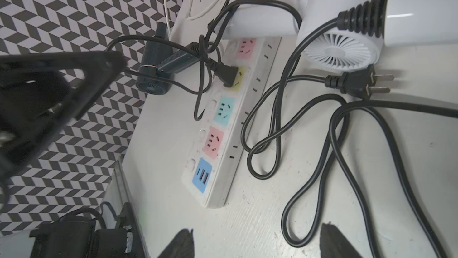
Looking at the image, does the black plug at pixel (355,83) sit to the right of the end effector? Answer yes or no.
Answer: Yes
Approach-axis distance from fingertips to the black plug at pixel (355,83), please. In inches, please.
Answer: 4 in
